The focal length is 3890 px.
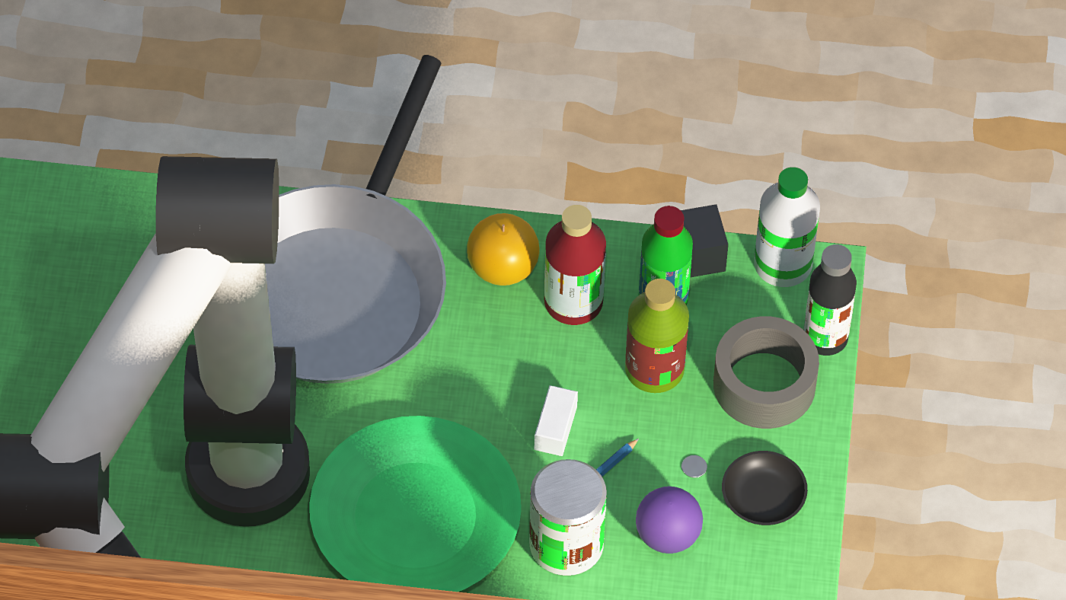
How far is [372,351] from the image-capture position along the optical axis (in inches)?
156.96

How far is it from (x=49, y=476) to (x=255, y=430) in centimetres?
33.4

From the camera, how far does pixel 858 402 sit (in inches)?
191.69

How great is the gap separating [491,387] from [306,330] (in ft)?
0.66

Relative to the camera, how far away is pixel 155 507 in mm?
3889

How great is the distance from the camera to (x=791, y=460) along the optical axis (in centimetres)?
390.6

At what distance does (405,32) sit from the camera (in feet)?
16.97

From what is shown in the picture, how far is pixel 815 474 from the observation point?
154.28 inches

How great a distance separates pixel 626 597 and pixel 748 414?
23.6cm

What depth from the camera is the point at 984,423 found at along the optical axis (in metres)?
4.85

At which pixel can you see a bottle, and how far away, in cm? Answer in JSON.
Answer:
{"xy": [786, 230], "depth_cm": 395.1}

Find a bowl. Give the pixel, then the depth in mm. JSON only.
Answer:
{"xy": [764, 487], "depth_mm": 3905}

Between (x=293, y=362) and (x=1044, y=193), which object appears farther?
(x=1044, y=193)

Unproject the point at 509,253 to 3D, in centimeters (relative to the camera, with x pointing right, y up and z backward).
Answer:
(-2.4, 4.8, -398.4)

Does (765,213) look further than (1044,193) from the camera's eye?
No

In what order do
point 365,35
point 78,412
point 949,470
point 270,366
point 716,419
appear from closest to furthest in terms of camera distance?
point 78,412, point 270,366, point 716,419, point 949,470, point 365,35

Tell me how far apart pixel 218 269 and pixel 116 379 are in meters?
0.13

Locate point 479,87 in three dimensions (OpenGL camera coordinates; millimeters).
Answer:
(-71, 280, -5124)

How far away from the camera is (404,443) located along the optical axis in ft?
12.86
